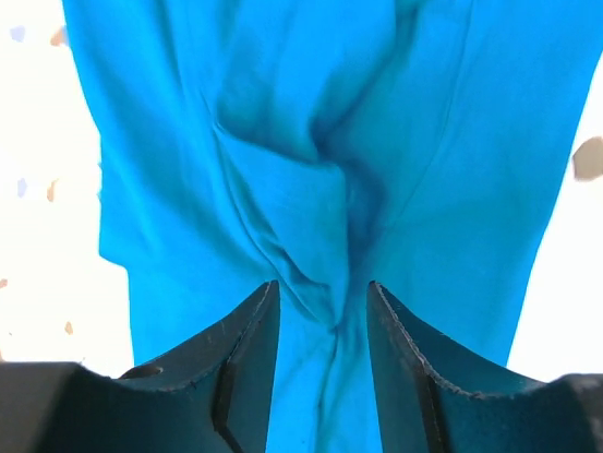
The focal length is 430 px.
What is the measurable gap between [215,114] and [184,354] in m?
0.133

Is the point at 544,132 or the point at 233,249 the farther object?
the point at 233,249

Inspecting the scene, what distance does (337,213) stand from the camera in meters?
0.184

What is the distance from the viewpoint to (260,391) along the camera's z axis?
105 mm

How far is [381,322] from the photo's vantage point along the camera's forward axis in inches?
4.32

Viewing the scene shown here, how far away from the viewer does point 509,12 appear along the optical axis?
15.6cm

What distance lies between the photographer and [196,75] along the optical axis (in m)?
0.198

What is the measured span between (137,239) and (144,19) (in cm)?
10.4

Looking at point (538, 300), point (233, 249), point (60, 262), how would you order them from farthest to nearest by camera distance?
1. point (60, 262)
2. point (233, 249)
3. point (538, 300)

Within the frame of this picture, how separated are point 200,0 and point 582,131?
6.56 inches

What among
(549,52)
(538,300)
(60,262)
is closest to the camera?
(549,52)

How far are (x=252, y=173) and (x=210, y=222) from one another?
3.6 cm

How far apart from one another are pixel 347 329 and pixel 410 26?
133 mm

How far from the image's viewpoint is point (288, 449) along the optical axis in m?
0.235

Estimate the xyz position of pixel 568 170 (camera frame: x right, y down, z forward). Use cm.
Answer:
(10.6, -2.2, 16.4)

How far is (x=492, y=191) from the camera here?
173 mm

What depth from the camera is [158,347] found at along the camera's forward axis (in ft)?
0.798

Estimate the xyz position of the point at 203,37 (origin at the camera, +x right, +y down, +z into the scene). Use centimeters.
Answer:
(-4.3, -8.3, 19.3)

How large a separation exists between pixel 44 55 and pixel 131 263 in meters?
0.114

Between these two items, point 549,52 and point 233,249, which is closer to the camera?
point 549,52

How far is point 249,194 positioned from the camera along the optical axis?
197 mm

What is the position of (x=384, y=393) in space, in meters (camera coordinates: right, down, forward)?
(0.021, 0.041, 0.104)

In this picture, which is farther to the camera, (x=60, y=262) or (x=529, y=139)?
(x=60, y=262)
